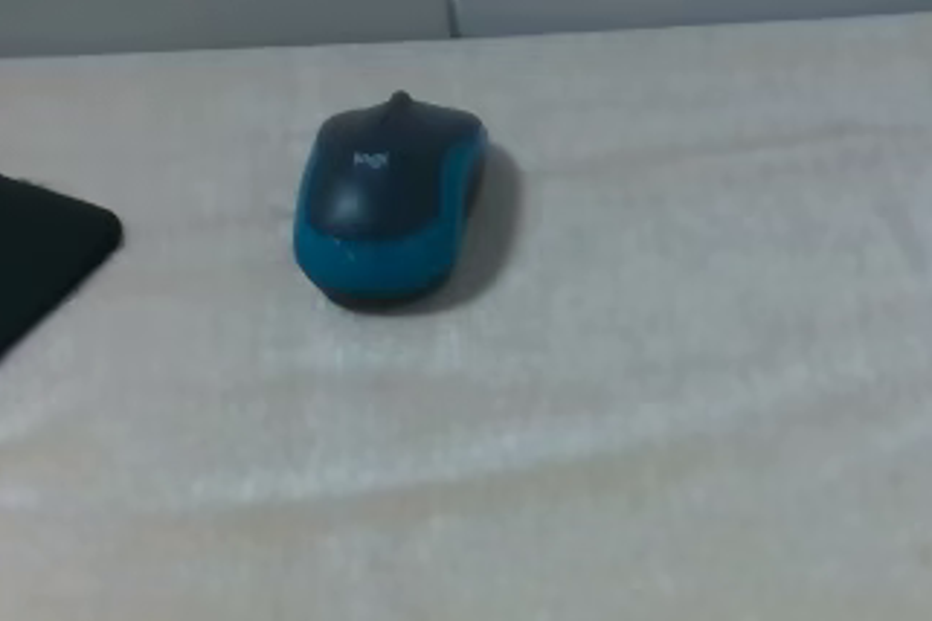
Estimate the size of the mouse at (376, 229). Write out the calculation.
Actual span: about 7.5 cm
Opposite edges: (352, 309), (415, 100)
Apparent span = sqrt((415 - 352)^2 + (309 - 100)^2) = 218 px
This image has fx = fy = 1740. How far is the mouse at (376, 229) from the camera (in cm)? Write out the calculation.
Depth = focal length * actual span / apparent span = 1740 * 7.5 / 218 = 59.9 cm
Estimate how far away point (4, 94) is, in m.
0.672
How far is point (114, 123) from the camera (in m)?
0.651
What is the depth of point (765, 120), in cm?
61.9
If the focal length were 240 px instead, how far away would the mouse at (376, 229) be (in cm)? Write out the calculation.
Depth = focal length * actual span / apparent span = 240 * 7.5 / 218 = 8.3 cm
